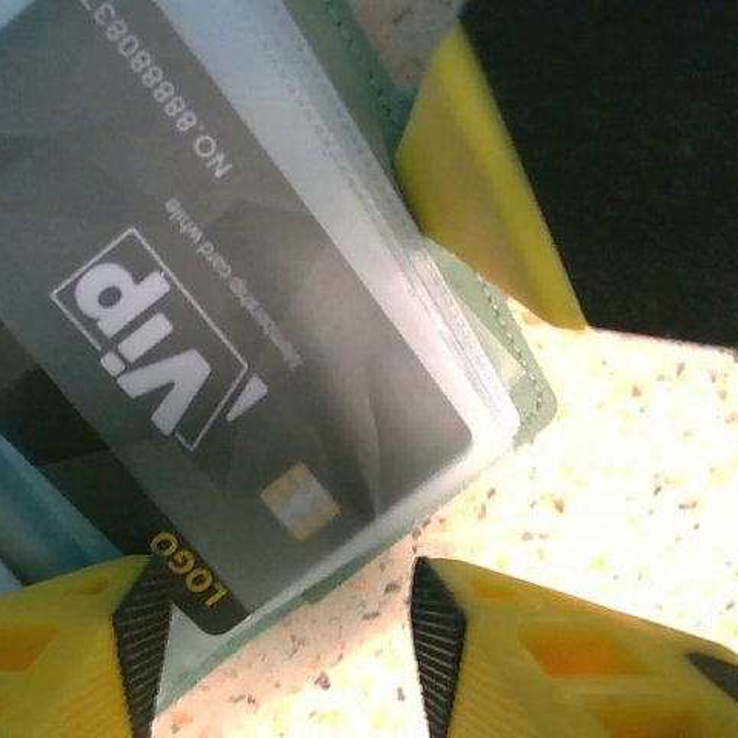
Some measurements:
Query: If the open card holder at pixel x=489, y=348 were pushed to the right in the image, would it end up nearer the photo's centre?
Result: no
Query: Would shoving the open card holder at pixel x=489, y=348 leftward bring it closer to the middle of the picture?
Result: yes
